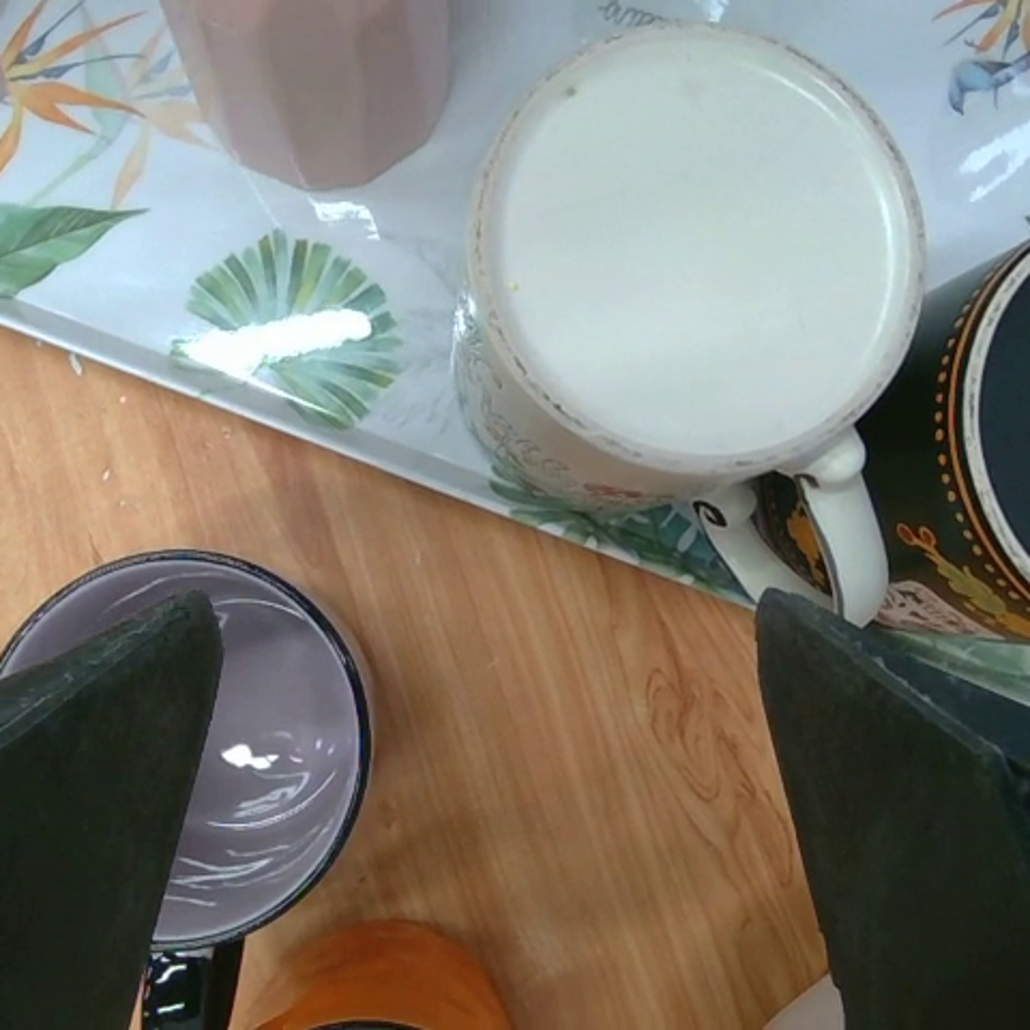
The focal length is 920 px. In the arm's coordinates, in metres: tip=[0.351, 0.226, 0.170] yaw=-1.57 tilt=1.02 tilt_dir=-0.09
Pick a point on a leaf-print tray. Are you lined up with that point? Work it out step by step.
Leaf-print tray: at (63, 209)
Going straight down, the gripper lands at: (416, 628)
Offset right in the picture ~ -0.116 m
Offset up in the picture ~ 0.137 m
Picture right, in the arm's axes = (cos(yaw), sin(yaw)) = (cos(-1.57), sin(-1.57)) = (0.001, -1.000)
Picture up, in the arm's axes = (-sin(yaw), cos(yaw)) = (1.000, 0.001)
Move = offset right * picture right + offset up * picture up = -0.116 * (0.001, -1.000) + 0.137 * (1.000, 0.001) = (0.137, 0.116) m
New position = tip + move = (0.351, 0.226) + (0.137, 0.116) = (0.488, 0.342) m
Distance to move = sqrt(0.137**2 + 0.116**2) = 0.180 m
Lined up (within 0.02 m)? 0.180 >= 0.02, so no
